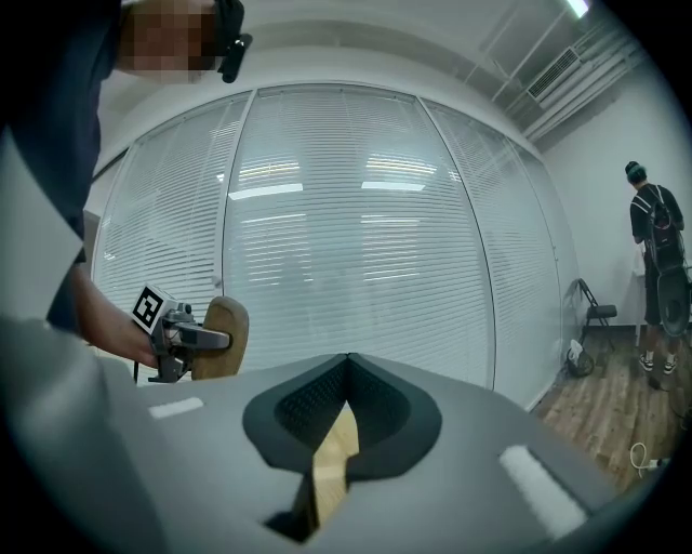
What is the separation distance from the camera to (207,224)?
1.699 ft

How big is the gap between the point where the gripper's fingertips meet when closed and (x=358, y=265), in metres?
0.494

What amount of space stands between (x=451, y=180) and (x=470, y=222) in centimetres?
25.4

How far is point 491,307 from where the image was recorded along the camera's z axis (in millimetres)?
642

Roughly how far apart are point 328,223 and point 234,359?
0.522 m

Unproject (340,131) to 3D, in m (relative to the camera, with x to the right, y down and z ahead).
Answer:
(-0.039, -0.738, 0.679)

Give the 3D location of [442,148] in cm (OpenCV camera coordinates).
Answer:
(57.1, -75.8, 75.3)

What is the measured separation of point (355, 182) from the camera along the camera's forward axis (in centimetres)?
63.9

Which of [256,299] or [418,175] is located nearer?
[256,299]

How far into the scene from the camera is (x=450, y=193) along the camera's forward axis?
70.5 centimetres

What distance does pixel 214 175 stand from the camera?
54.7cm

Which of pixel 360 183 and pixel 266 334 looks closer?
pixel 266 334

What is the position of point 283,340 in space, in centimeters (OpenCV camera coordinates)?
(-21.8, 22.3, 51.4)

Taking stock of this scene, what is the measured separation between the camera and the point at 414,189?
678 mm

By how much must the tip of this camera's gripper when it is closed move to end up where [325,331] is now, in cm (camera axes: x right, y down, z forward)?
(-6.8, 14.2, 43.5)

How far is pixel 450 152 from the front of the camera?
751 mm

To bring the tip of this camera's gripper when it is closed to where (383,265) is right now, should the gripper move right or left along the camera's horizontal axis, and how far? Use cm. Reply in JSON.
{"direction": "right", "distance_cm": 14.1}

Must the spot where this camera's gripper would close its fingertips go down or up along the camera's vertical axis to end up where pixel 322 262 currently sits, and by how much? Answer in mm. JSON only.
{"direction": "up", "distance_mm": 98}

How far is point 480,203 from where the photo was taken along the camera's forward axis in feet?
2.356

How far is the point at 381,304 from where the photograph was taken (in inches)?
22.97

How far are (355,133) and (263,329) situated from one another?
0.993m

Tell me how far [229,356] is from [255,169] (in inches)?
28.76

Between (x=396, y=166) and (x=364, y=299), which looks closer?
(x=364, y=299)

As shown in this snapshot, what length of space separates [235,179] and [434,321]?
1025 millimetres

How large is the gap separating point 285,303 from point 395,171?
74.4 centimetres
